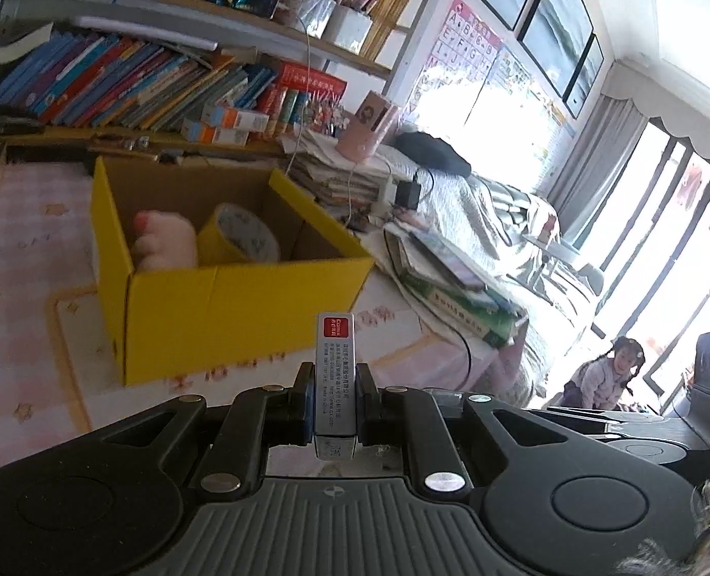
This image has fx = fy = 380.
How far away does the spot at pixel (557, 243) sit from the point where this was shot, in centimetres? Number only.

232.5

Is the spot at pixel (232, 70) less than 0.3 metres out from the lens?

No

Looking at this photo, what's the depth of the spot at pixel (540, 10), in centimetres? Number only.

146.7

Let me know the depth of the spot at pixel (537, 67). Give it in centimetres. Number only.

181.0

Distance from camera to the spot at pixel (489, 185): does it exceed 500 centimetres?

No

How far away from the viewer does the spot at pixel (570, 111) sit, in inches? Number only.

98.0

